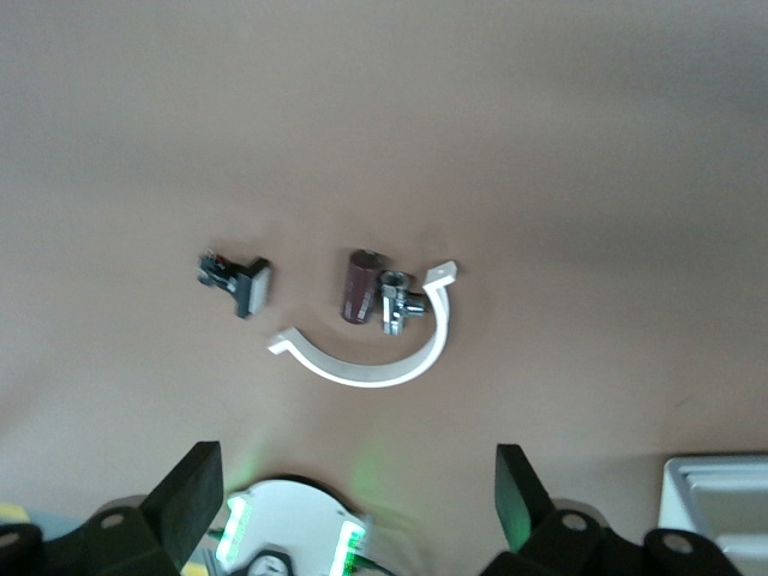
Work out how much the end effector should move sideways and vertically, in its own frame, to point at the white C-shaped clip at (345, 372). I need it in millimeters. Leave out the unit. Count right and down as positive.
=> [-33, 44]
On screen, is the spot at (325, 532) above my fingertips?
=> no
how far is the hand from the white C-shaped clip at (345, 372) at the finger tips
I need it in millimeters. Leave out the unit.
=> 305
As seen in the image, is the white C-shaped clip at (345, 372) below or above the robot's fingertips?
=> above
